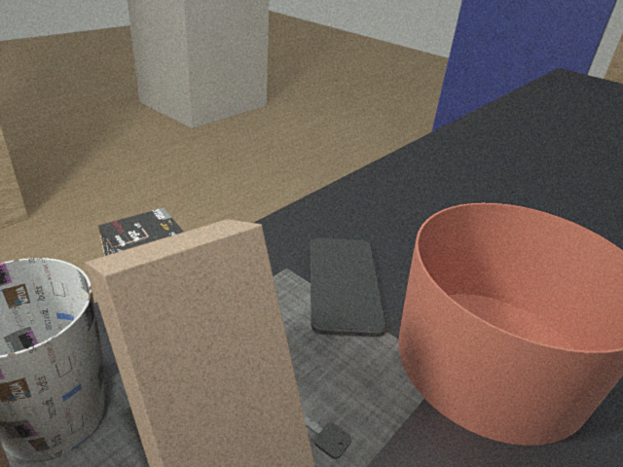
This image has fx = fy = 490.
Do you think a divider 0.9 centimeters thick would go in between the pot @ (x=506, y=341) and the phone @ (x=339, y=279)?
yes
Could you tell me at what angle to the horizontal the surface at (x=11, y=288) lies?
89 deg
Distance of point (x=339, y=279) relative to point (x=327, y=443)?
18.8 centimeters
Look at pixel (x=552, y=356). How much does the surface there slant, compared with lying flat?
88 deg
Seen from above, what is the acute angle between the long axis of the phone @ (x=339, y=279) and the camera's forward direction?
4 deg
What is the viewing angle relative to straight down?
56 deg
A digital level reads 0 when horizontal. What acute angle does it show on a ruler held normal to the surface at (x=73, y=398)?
5 deg
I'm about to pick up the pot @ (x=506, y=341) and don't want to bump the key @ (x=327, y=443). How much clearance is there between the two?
7.7 centimeters
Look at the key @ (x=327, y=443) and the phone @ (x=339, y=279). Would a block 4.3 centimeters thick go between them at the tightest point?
yes
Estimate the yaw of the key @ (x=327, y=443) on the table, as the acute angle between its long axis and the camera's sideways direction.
38 deg
